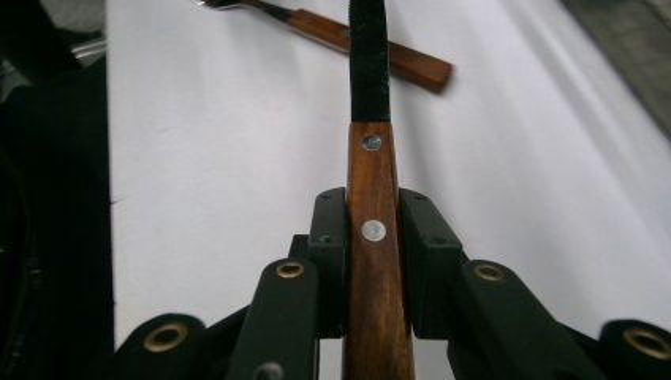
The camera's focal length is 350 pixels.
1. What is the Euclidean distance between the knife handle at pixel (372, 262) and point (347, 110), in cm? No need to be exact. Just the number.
12
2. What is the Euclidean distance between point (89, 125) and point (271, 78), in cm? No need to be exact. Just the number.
15
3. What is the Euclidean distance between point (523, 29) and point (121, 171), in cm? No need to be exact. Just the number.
23
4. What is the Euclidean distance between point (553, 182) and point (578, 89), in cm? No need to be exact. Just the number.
6
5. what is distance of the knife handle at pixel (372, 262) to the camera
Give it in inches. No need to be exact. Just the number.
3
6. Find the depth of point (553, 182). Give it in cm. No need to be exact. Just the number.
15
